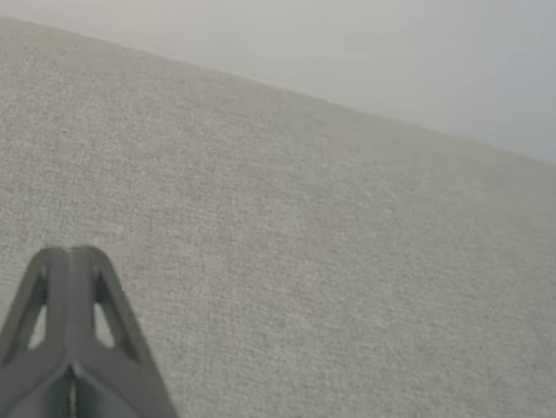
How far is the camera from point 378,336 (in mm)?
288

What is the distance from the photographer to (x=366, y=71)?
0.761m

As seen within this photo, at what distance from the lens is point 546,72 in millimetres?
800

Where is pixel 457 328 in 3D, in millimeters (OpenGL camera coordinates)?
(76, -53, -314)

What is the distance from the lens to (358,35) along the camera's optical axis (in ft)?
2.405

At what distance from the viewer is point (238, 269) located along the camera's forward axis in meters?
0.286

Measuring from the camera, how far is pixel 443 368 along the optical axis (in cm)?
29.0

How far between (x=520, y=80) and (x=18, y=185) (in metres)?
0.662

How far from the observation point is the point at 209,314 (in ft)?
0.847

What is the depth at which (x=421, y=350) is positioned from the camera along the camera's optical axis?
29.3 centimetres

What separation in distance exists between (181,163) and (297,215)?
6.5 centimetres

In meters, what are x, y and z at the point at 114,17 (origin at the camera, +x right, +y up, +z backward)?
(-0.173, 0.211, -0.671)

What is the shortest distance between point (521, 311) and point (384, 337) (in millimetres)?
88

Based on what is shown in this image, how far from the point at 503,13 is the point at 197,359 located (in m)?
0.627

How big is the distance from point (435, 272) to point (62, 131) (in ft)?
0.656

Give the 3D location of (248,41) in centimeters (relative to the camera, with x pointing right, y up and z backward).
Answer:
(-3.3, 18.4, -71.5)

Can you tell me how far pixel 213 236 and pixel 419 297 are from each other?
3.89 inches

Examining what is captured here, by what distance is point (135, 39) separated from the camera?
27.00 inches
